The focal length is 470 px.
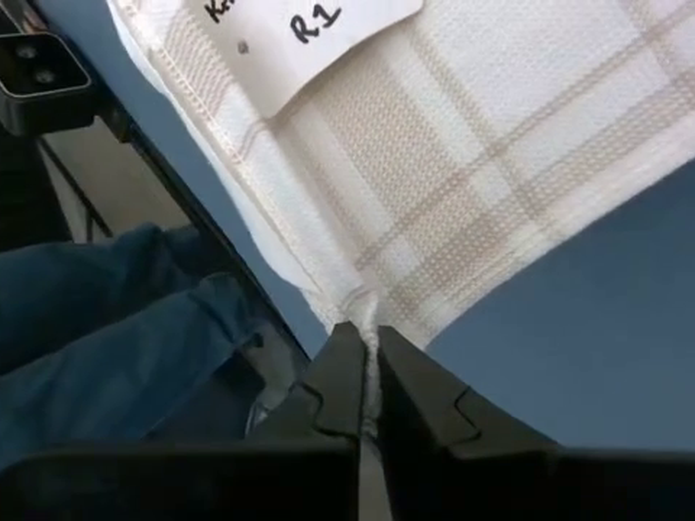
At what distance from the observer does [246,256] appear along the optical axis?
0.23m

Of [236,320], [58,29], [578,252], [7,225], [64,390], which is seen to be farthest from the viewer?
[7,225]

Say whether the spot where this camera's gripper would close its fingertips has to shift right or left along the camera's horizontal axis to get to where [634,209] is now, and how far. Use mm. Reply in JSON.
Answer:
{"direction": "right", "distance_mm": 74}

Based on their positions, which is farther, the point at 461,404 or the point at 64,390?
the point at 64,390

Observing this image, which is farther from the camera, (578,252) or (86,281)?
(86,281)

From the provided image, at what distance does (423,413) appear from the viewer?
68 mm

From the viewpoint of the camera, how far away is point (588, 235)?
0.14m

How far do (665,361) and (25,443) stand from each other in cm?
65.4

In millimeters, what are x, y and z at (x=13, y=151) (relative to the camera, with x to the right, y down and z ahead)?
(-1572, -515, 2123)

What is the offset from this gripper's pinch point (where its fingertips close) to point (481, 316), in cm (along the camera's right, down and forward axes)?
(4.3, 0.1, 6.5)

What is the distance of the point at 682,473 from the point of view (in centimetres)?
3.7

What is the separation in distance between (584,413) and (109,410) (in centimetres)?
62.1

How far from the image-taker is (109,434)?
609 millimetres

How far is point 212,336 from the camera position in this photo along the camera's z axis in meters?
0.74

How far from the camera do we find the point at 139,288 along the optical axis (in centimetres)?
81.7

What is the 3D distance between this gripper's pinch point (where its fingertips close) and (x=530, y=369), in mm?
88

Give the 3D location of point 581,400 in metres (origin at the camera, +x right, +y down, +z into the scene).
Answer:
(0.080, 0.048, 0.163)

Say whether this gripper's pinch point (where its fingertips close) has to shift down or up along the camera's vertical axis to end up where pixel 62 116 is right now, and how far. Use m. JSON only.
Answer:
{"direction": "up", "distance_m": 0.097}

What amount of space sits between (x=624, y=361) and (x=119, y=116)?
263 mm

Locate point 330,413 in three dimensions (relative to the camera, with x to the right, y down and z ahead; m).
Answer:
(-0.002, 0.021, 0.065)

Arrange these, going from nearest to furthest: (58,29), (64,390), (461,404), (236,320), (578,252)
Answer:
(461,404) → (578,252) → (58,29) → (64,390) → (236,320)

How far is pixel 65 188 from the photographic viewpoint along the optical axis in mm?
2105

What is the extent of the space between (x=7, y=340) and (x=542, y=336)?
746 mm

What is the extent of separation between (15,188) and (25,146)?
228 mm

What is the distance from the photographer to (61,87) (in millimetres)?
235

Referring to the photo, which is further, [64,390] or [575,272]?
[64,390]

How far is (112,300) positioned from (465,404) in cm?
82.4
